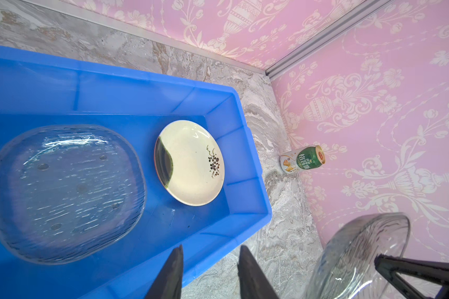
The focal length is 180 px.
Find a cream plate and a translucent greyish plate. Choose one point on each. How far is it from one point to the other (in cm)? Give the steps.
Cream plate: pixel (187, 155), depth ~ 33.6 cm
Translucent greyish plate: pixel (67, 193), depth ~ 20.9 cm
Difference in the image plane ~ 13.3 cm
Depth difference = 33.6 - 20.9 = 12.7 cm
Distance = sqrt(difference in the image plane**2 + depth difference**2) = sqrt(13.3**2 + 12.7**2) = 18.4 cm
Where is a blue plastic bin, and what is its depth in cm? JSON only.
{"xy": [25, 91], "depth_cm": 18.1}
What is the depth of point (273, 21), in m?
0.476
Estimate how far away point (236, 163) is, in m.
0.356
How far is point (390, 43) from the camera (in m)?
0.493
